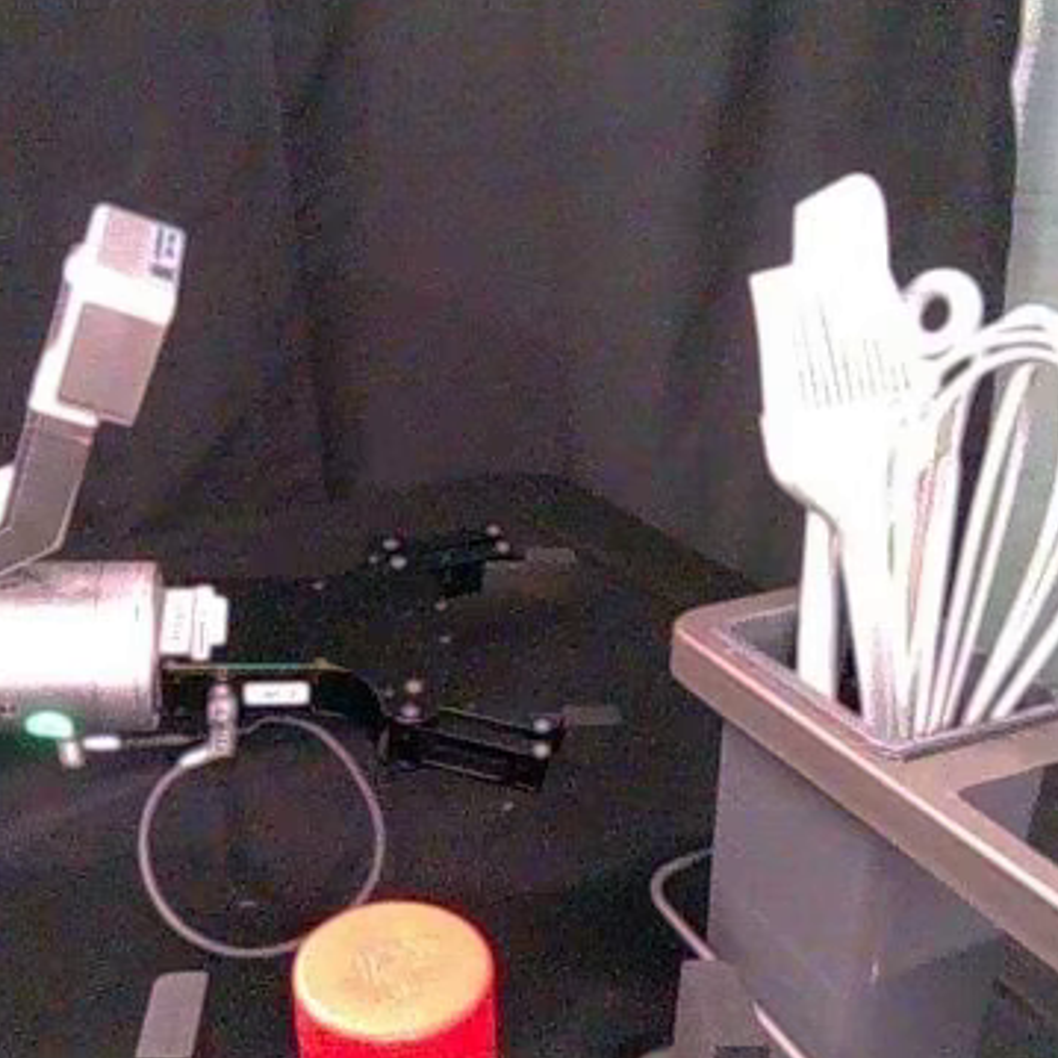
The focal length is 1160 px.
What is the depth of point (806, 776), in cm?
25.9
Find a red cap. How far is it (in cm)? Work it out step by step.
Position in the image: (396, 1030)
Endpoints: (293, 1030), (499, 1030)
Span in the image = 499 - 293 = 206 px
Physical span: about 2.9 cm
Distance = focal length * physical span / span in the image = 1160 * 2.9 / 206 = 16.3 cm
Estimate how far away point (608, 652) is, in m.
0.609
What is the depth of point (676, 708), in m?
0.554
